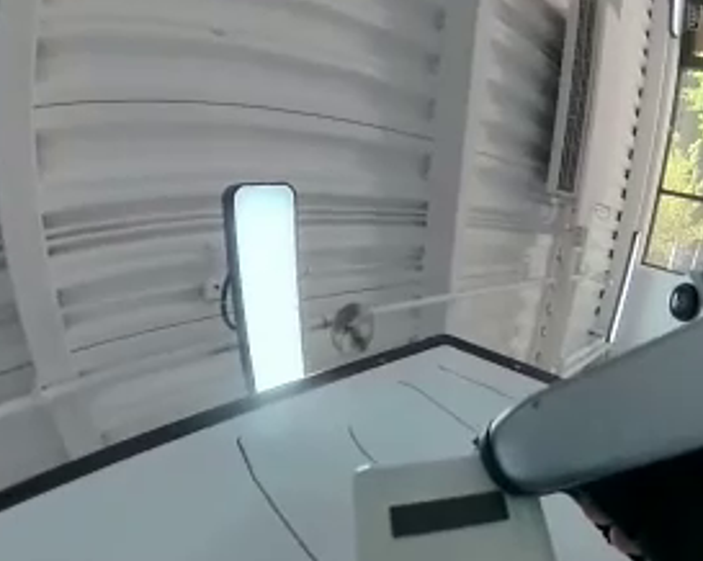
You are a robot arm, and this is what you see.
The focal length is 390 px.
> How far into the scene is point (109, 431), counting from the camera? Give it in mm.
about 1378 mm
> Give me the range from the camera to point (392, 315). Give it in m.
about 2.25 m
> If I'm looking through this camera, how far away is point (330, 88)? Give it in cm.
about 175 cm
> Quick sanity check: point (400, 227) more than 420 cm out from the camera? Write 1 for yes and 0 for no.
0
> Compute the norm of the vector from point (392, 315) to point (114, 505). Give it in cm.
about 206 cm
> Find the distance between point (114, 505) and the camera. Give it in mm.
about 235 mm
